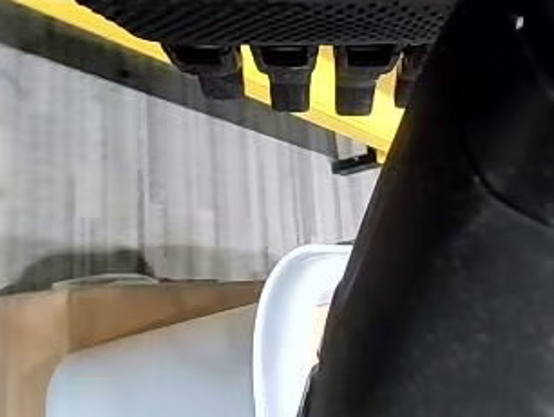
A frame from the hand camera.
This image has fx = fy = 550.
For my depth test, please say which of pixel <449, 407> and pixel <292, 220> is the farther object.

pixel <292, 220>

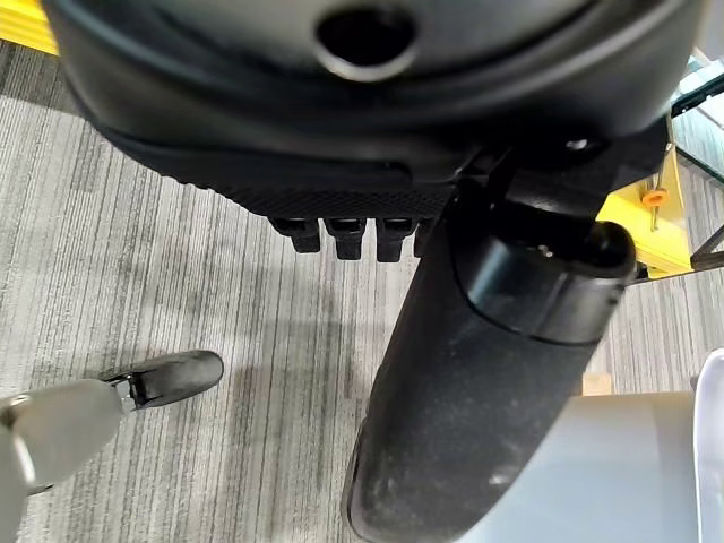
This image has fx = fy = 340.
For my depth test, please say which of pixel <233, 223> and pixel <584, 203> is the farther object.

pixel <233, 223>

